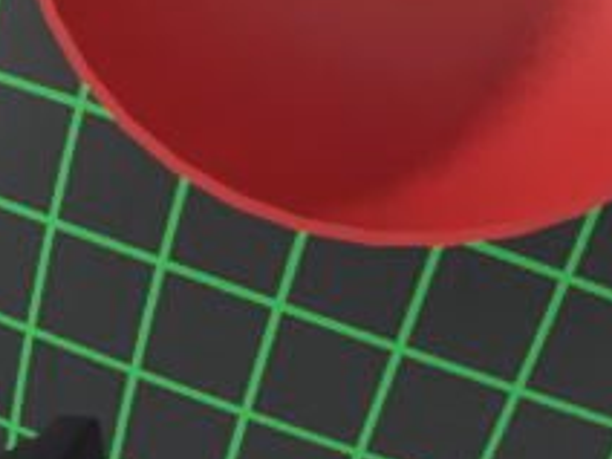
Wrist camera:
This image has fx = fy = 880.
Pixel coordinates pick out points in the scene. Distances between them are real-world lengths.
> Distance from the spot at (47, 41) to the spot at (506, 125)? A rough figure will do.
~134 millimetres.
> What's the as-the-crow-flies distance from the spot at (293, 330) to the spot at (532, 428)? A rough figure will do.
~77 millimetres.
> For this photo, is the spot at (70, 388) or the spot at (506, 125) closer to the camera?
The spot at (506, 125).
